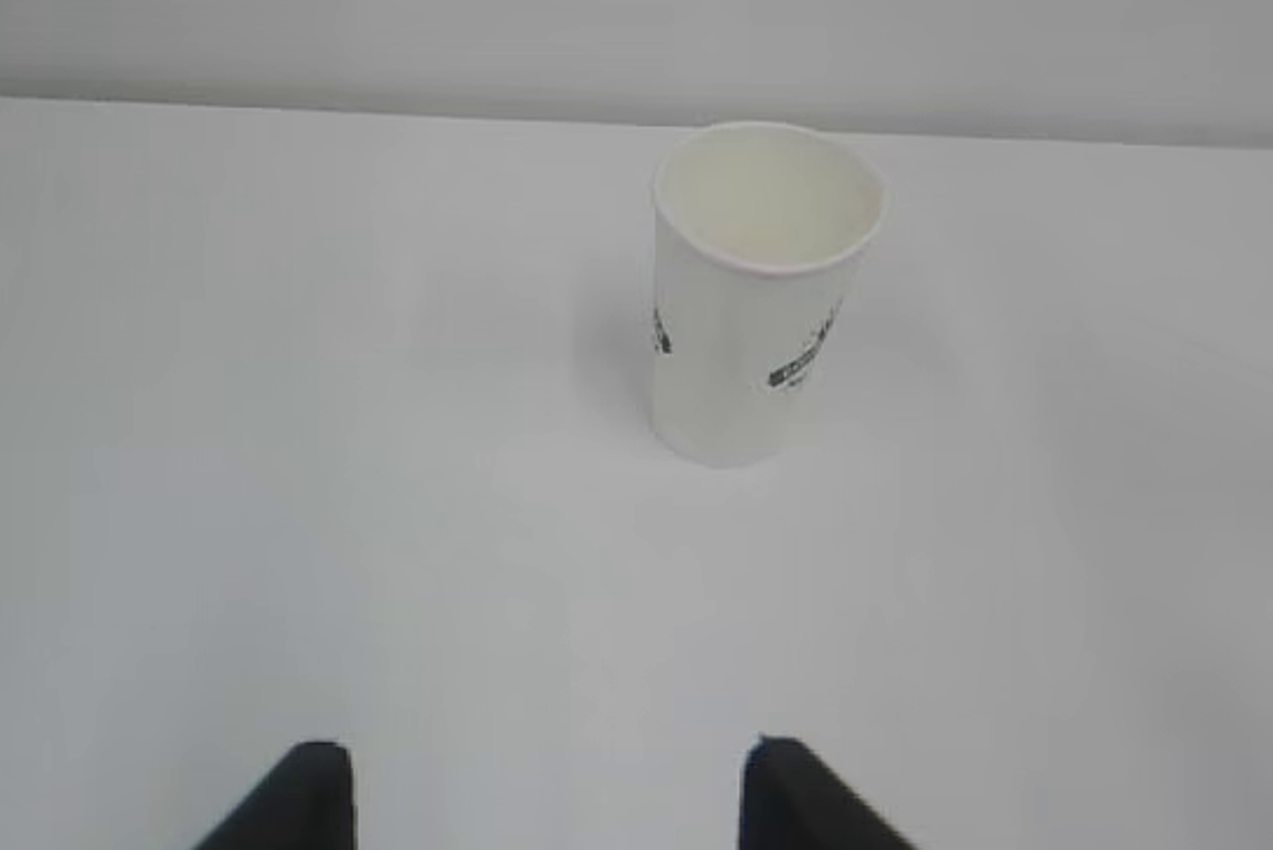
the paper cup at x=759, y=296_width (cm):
8
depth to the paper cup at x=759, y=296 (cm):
40
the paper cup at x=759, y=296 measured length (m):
0.13
